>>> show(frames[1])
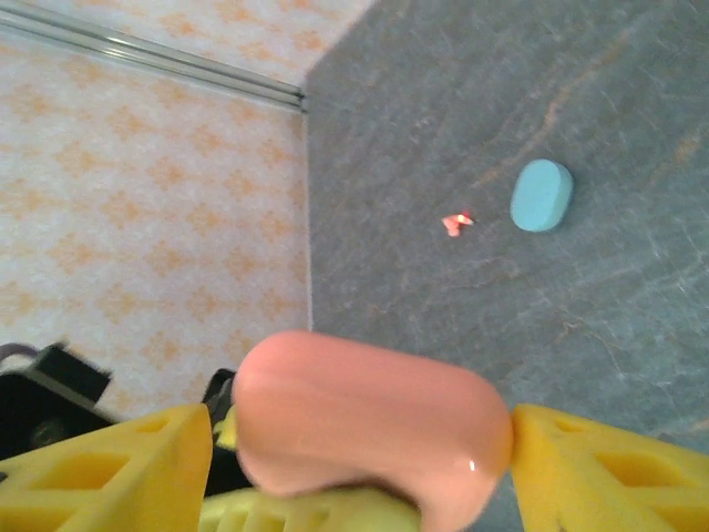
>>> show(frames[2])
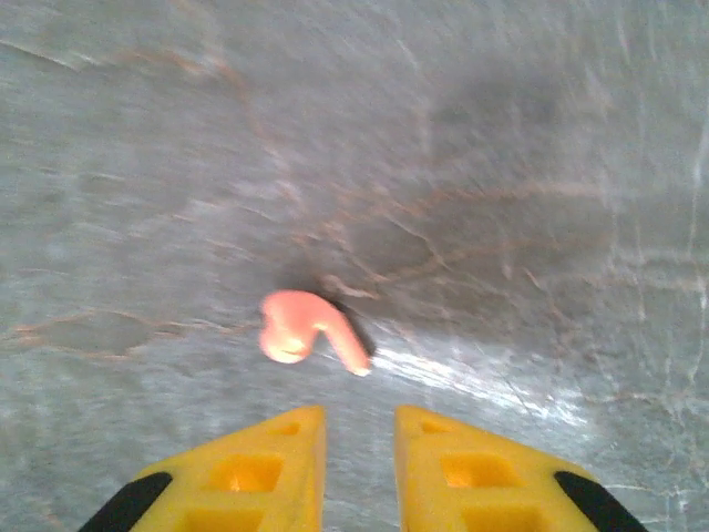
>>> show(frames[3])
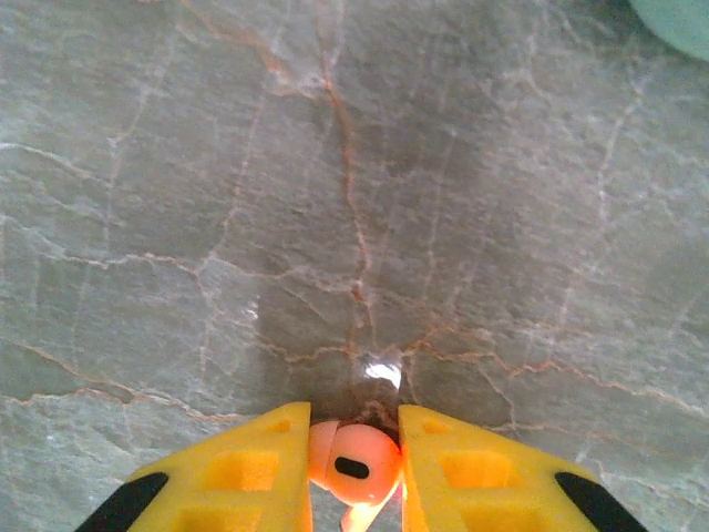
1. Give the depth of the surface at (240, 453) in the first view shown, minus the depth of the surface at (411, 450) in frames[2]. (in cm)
2.0 centimetres
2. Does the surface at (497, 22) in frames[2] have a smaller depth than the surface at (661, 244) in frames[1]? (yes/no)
yes
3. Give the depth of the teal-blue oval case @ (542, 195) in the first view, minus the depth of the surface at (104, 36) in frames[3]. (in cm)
28.2 centimetres
